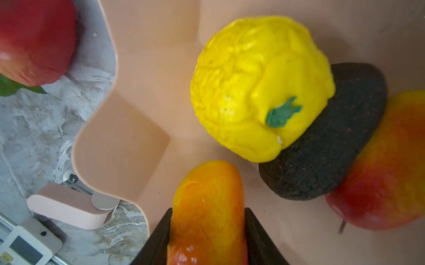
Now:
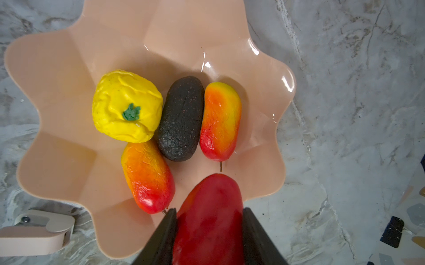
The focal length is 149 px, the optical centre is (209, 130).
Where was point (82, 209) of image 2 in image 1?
hidden
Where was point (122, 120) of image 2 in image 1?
[261, 123]
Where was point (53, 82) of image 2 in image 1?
[148, 12]
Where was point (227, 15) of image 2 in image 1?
out of view
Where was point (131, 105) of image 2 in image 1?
[291, 99]
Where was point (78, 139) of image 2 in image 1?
[155, 114]
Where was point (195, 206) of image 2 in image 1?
moved
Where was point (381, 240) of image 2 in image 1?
out of view
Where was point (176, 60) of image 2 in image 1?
[342, 26]
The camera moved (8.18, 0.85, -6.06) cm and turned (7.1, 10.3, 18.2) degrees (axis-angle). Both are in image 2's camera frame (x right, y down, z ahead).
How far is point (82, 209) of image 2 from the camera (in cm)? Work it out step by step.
Match in image 1: hidden, so can't triangulate
Depth ≈ 19.9 cm
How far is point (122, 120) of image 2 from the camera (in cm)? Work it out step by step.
Match in image 1: (261, 123)
Lens distortion: small
Without the rotation = (261, 123) rotated by (-7.1, -10.3, -18.2) degrees = (231, 130)
Disparity in x = 231 - 122 = 109 px
Pixels from centre = 231 - 209 = 22 px
Depth = (focal length * move right - pixels from centre * move ahead) / disparity = (149 * 8.18 - 22 * (-6.06)) / 109 = (1218.82 - (-133.32)) / 109 = 1352.14 / 109 = 12.4 cm
